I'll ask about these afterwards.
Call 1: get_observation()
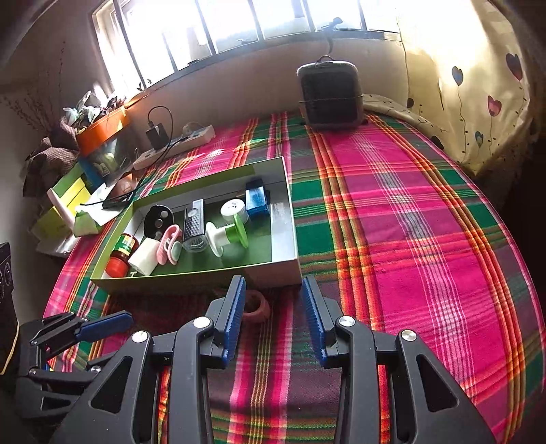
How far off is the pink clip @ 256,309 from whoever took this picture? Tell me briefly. The pink clip @ 256,309 sits about 5.9 in away.
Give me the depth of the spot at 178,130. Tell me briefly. The camera is 22.8 in from the spot at 178,130.
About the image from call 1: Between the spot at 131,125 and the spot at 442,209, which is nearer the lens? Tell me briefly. The spot at 442,209 is the nearer one.
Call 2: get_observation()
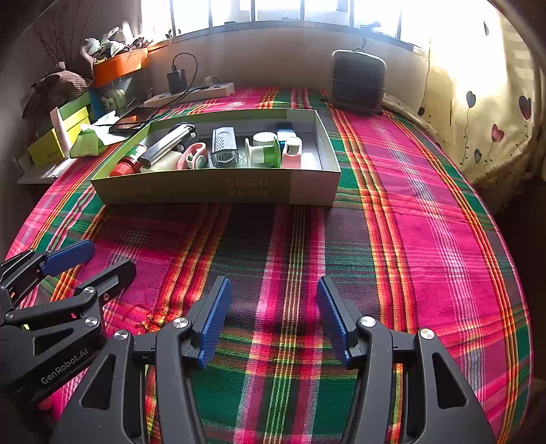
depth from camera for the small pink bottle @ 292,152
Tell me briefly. 7.6 in or so.
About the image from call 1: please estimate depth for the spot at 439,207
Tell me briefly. Around 6.8 in.
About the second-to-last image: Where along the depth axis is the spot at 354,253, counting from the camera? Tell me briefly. Somewhere near 6.5 in.
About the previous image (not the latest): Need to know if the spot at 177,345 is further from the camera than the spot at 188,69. No.
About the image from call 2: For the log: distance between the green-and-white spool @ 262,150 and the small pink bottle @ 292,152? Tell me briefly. Roughly 1.2 in.
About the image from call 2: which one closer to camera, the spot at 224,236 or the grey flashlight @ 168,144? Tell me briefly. The spot at 224,236 is closer to the camera.
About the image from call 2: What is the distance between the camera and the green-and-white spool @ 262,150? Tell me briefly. About 7.1 in from the camera.
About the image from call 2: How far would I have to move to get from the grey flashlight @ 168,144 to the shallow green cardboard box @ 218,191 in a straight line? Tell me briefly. Just about 3.6 in.
